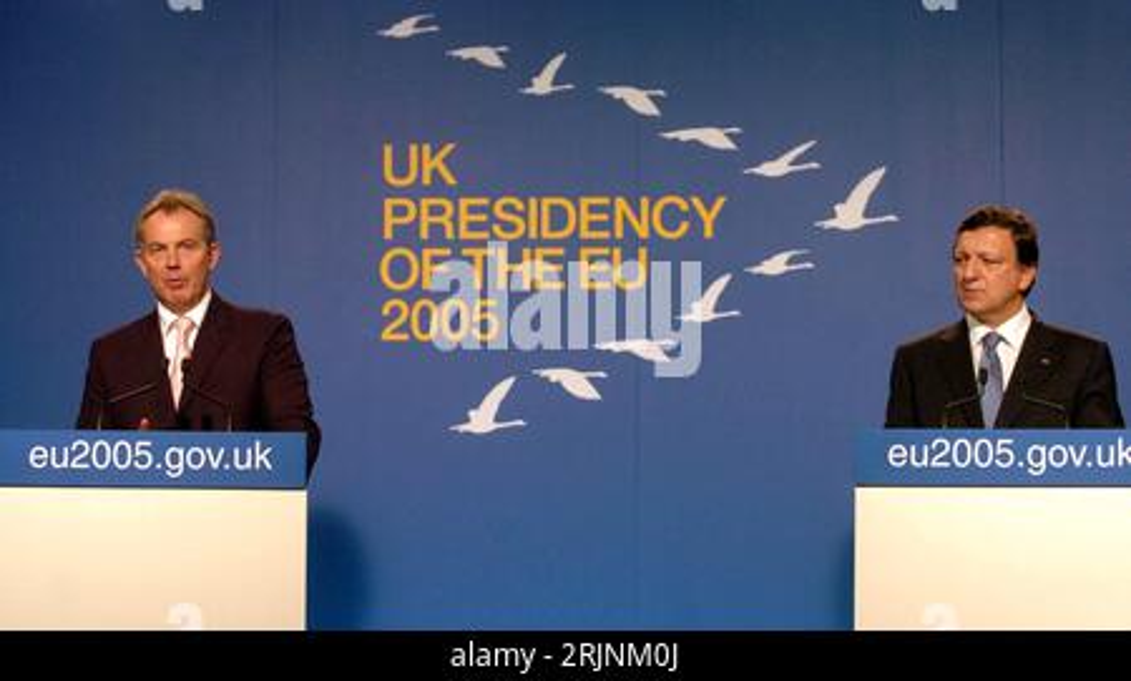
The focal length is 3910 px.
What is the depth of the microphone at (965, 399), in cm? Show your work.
Edges: (962, 376), (962, 428)
True span parallel to the image plane ≈ 13.9 cm
Span in pixels = 428 - 376 = 52 px
Distance = focal length * true span / span in pixels = 3910 * 13.9 / 52 = 1045.2 cm
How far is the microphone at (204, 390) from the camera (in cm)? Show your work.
Edges: (192, 357), (192, 429)
True span parallel to the image plane ≈ 20.2 cm
Span in pixels = 429 - 357 = 72 px
Distance = focal length * true span / span in pixels = 3910 * 20.2 / 72 = 1097.0 cm
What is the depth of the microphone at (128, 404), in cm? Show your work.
Edges: (94, 406), (153, 406)
True span parallel to the image plane ≈ 16.3 cm
Span in pixels = 153 - 94 = 59 px
Distance = focal length * true span / span in pixels = 3910 * 16.3 / 59 = 1080.2 cm
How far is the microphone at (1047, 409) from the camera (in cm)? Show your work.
Edges: (1026, 411), (1067, 411)
True span parallel to the image plane ≈ 10.8 cm
Span in pixels = 1067 - 1026 = 41 px
Distance = focal length * true span / span in pixels = 3910 * 10.8 / 41 = 1030.0 cm
